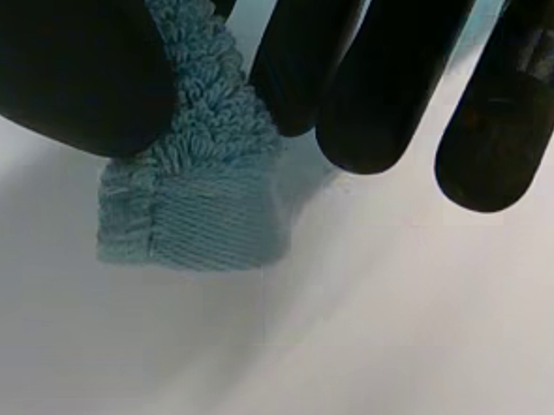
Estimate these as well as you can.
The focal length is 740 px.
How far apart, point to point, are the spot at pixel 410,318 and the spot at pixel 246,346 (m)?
0.078 m.

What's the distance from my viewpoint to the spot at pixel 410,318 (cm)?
32.0 cm.

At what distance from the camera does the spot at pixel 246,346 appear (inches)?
11.1 in.

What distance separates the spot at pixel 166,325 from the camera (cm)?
26.9 cm.

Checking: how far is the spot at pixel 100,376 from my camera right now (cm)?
25.6 cm.

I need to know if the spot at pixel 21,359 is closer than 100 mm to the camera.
No.

